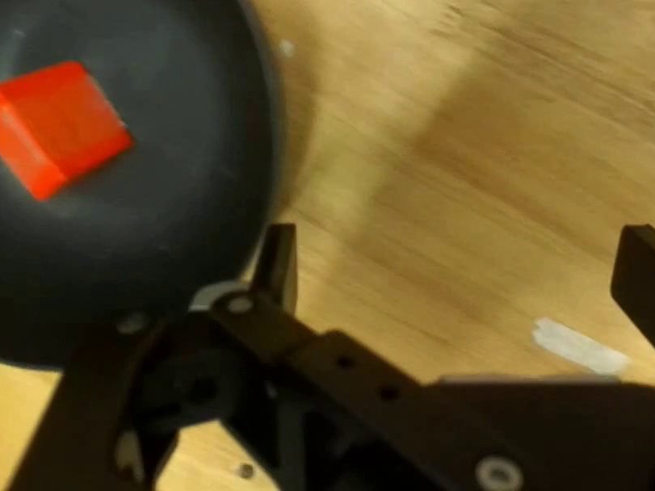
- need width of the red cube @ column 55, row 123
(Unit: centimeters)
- 4.6 cm.
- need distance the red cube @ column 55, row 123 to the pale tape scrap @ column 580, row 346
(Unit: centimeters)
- 22.7 cm.
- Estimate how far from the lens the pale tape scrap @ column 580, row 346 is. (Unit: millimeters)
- 250 mm.
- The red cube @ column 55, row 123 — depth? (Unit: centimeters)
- 22.0 cm.
